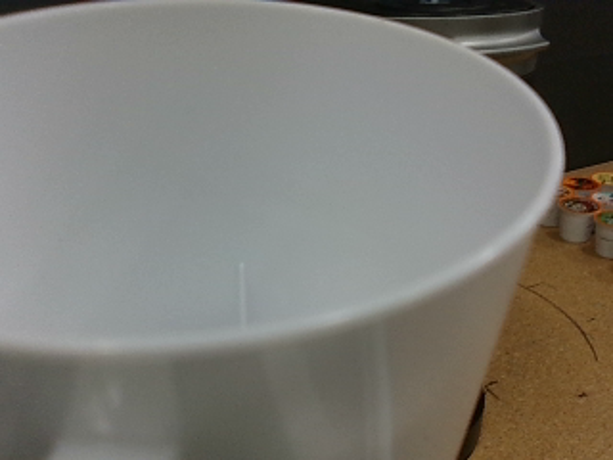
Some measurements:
the spot at (594, 207) depth from viewpoint:
28.4 inches
the spot at (583, 265) range from camera:
26.6 inches
estimated 3D distance, the spot at (594, 207) to the spot at (552, 96):
8.6 inches
the spot at (504, 52) camera range:
11.4 inches
camera depth of the spot at (474, 416):
16.9 inches
distance the spot at (535, 445) to the spot at (583, 265):
11.9 inches
the spot at (535, 445) depth (from camera):
17.3 inches
